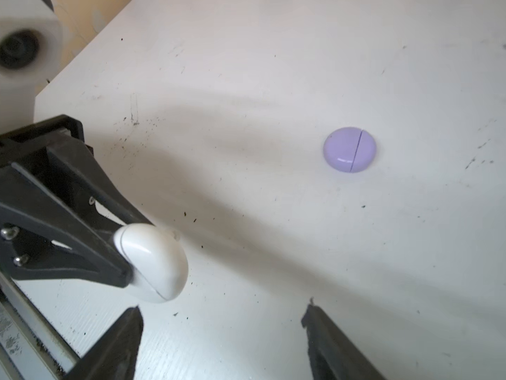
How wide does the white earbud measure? 0.027m.
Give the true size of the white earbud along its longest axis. 0.042m.
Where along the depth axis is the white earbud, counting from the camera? 0.122m.
